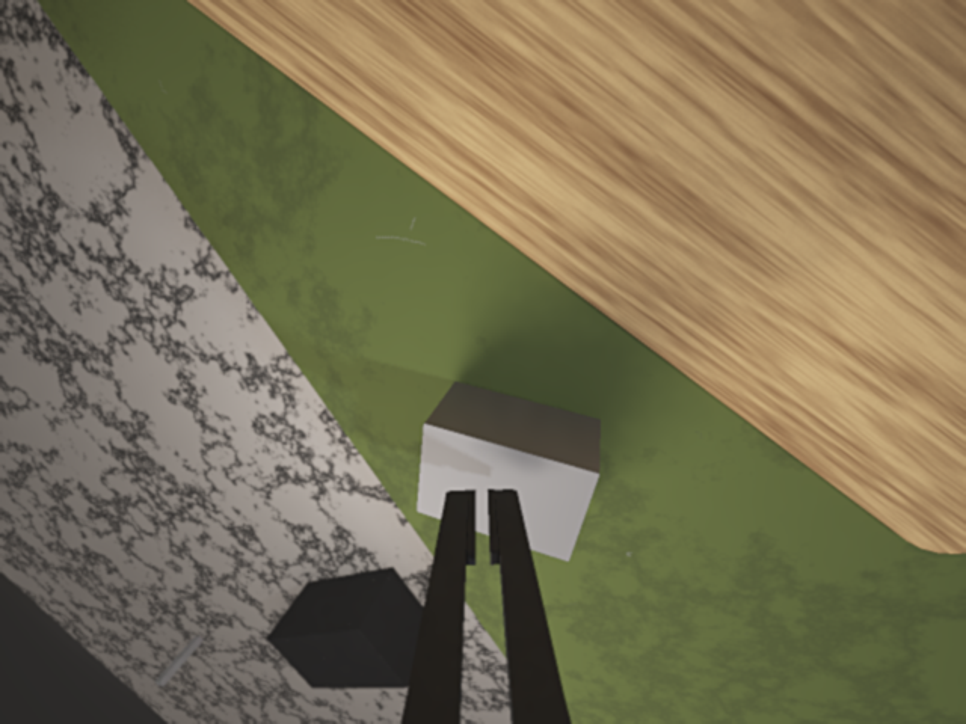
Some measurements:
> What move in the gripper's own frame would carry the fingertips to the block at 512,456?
10 millimeters right, then 11 millimeters up, then 4 millimeters forward
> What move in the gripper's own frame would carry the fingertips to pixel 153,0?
105 millimeters left, then 152 millimeters up, then 39 millimeters forward
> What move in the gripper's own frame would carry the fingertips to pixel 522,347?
15 millimeters right, then 41 millimeters up, then 28 millimeters forward
